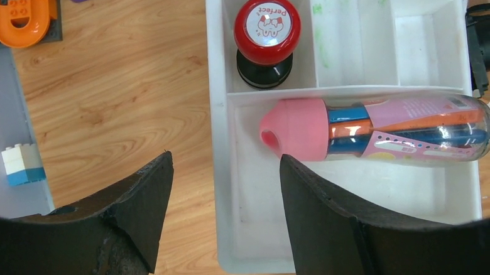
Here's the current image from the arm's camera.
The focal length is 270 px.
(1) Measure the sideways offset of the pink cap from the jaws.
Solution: Probably 1.7 inches right.
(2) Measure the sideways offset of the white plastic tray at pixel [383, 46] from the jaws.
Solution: Probably 4.2 inches right.
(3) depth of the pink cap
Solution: It's about 6.5 inches away.
